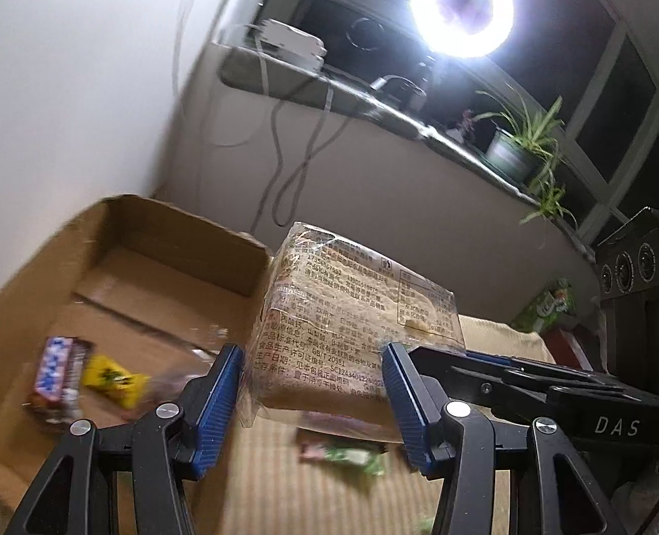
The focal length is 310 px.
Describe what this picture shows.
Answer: A black gripper holds a brown package covered in printed text near an open cardboard box with small wrapped snacks, in a room with a bright ring-shaped light by a dark window.
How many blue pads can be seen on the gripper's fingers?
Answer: There are two blue pads on the gripper's fingers.
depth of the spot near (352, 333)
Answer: 12.7 cm.
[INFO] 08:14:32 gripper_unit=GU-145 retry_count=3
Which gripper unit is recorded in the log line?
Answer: The gripper unit recorded is GU-145.
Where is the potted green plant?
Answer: The potted green plant is on the windowsill.
